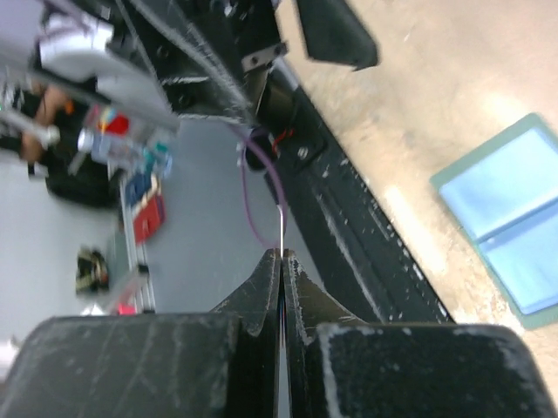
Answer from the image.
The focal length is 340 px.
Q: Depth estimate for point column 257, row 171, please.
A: 55.3 centimetres.
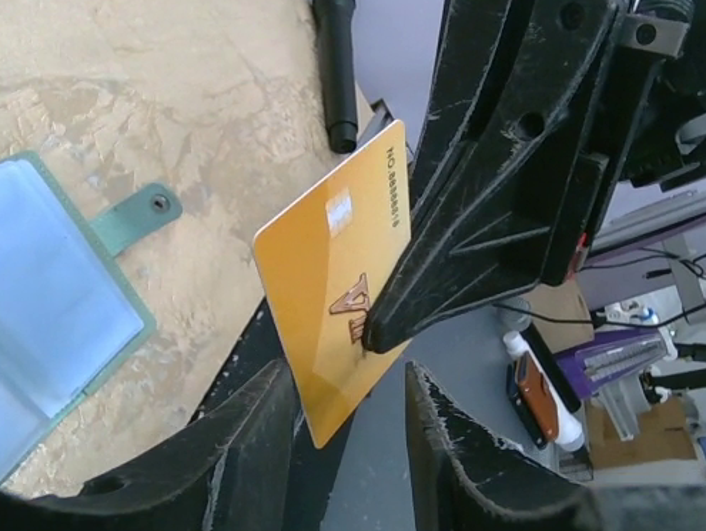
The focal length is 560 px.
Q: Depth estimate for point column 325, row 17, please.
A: 61.7 centimetres.
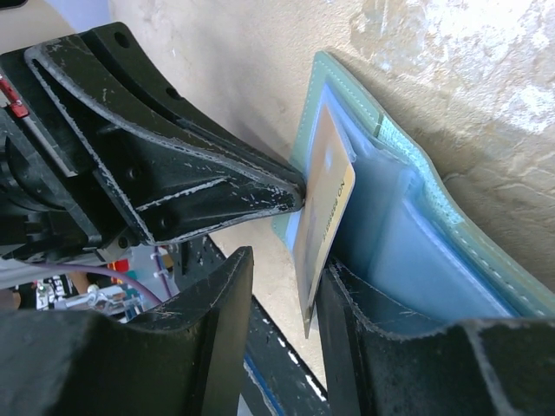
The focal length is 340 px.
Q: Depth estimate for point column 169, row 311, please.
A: 7.7 centimetres.
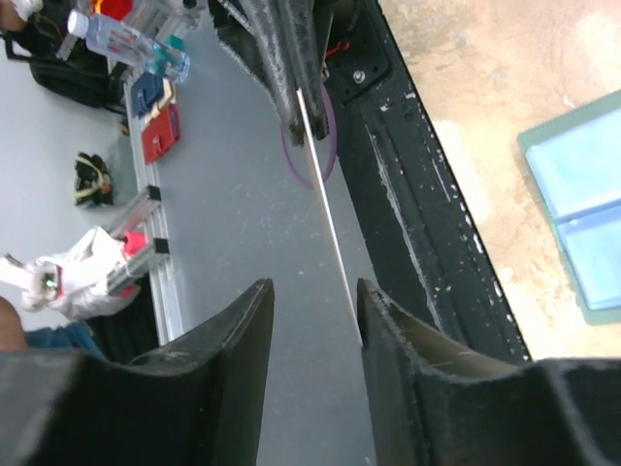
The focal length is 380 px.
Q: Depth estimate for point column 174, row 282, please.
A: 67.1 centimetres.
